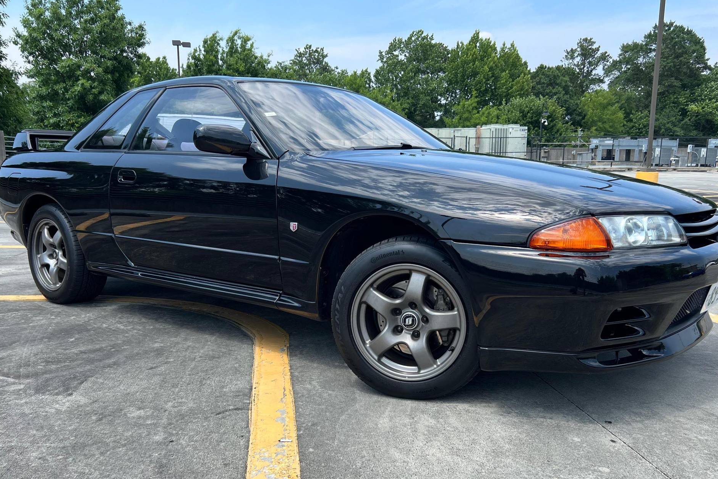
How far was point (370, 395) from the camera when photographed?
2717 mm

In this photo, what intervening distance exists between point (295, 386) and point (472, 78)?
266ft

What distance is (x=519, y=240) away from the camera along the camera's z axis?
2.33m

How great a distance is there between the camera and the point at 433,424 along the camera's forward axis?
2.42 metres

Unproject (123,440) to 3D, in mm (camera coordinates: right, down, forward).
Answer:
(-873, 745, 2274)

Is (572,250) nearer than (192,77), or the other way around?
(572,250)

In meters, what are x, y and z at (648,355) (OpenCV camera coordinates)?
(1.15, 0.46, 2.40)

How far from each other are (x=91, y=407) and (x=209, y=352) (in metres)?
0.78

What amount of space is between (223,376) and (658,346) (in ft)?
6.32

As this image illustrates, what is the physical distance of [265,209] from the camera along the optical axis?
2.98 metres

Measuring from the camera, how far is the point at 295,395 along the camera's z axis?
269 centimetres

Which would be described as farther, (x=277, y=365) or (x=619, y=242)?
(x=277, y=365)

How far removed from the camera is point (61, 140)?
17.9 feet

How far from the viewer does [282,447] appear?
7.26ft

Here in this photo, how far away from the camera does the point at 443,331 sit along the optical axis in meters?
2.67

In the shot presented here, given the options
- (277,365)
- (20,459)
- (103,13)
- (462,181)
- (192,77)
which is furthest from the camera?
(103,13)

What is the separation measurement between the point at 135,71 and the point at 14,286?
32254 mm

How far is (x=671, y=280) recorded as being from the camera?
233 centimetres

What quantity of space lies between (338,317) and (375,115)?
1.56 meters

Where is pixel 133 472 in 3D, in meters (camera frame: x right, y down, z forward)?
(-0.76, 0.78, 2.05)

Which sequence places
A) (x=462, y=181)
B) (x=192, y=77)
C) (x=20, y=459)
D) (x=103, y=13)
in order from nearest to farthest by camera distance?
(x=20, y=459) < (x=462, y=181) < (x=192, y=77) < (x=103, y=13)

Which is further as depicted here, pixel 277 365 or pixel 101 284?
pixel 101 284

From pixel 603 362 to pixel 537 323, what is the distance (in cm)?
30
